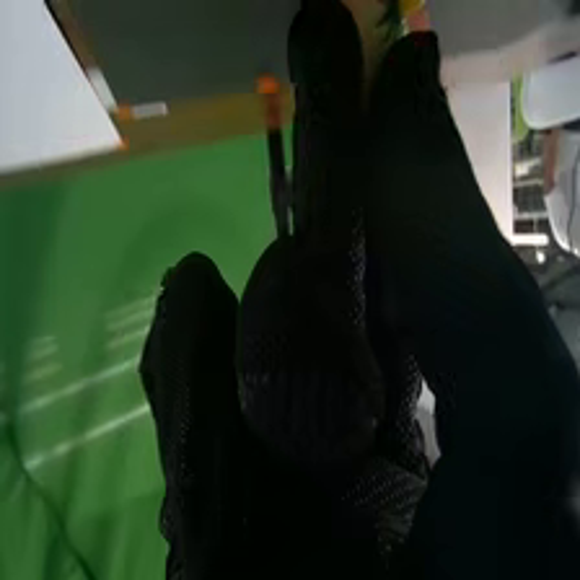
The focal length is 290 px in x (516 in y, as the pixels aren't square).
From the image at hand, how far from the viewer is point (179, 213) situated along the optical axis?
1.156 m

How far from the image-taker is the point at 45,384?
1094 mm

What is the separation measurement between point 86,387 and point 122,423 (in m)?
0.154

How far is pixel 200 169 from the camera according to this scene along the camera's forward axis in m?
1.179

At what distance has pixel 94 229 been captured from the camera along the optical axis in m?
1.078

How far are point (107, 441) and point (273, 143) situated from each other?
3.710 ft

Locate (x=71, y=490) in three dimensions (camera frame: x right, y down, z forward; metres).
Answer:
(-0.869, 0.447, 1.136)

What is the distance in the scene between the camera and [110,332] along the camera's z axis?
112.8 centimetres

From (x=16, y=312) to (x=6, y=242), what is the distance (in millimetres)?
144

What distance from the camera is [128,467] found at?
1.185 metres

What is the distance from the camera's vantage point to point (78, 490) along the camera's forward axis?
1143 millimetres

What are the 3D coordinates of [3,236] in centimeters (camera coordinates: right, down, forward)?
(-100.7, -10.0, 101.2)

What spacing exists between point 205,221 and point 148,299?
28.0 cm

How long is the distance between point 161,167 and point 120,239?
8.61 inches

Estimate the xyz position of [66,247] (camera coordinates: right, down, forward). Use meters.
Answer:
(-0.832, -0.084, 1.063)

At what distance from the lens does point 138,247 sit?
1121mm

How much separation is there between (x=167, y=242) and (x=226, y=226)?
0.237m

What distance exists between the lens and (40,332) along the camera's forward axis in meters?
1.076
